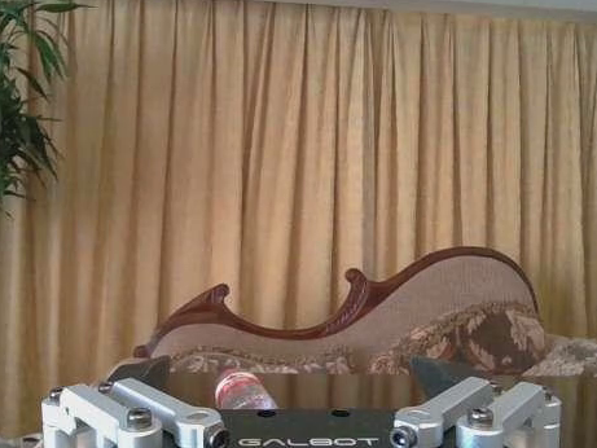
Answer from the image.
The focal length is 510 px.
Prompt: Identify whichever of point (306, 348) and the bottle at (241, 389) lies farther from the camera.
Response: point (306, 348)

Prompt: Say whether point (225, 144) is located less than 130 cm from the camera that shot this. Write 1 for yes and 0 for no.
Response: 0

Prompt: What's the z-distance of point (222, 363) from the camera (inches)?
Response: 70.6 in

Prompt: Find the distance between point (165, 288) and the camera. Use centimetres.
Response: 258.6 cm

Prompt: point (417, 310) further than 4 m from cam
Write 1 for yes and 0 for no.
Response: 0

